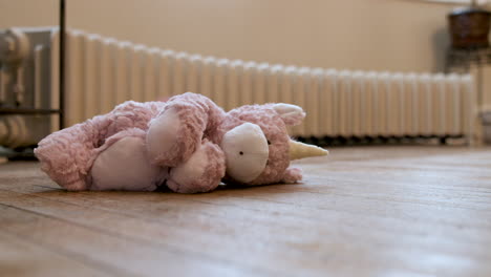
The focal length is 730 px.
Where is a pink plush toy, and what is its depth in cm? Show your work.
Pixel: (175, 147)
Opposite edges: (37, 155), (326, 151)
Apparent size = √((326 - 37)² + (155 - 151)²) = 289 px
Actual size ≈ 31.9 cm
Depth = focal length × actual size / apparent size = 730 × 31.9 / 289 = 80.6 cm
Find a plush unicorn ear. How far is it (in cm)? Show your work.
Pixel: (290, 113)
Opposite edges: (273, 105), (302, 119)
Apparent size = √((302 - 273)² + (119 - 105)²) = 32 px
Actual size ≈ 3.9 cm
Depth = focal length × actual size / apparent size = 730 × 3.9 / 32 = 89.0 cm
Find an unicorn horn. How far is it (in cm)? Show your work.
Pixel: (304, 150)
Opposite edges: (290, 149), (328, 152)
Apparent size = √((328 - 290)² + (152 - 149)²) = 38 px
Actual size ≈ 4.7 cm
Depth = focal length × actual size / apparent size = 730 × 4.7 / 38 = 90.3 cm
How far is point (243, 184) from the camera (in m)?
0.856
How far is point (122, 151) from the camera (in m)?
0.791
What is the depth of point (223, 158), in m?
0.804
